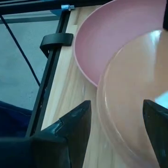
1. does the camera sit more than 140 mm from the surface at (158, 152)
no
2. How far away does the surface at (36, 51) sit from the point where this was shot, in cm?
approx. 141.4 cm
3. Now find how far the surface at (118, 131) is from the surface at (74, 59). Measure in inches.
approx. 6.0 in
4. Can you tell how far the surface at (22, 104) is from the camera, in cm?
approx. 117.0 cm
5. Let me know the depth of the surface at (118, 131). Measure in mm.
approx. 122 mm
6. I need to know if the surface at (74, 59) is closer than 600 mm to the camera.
yes
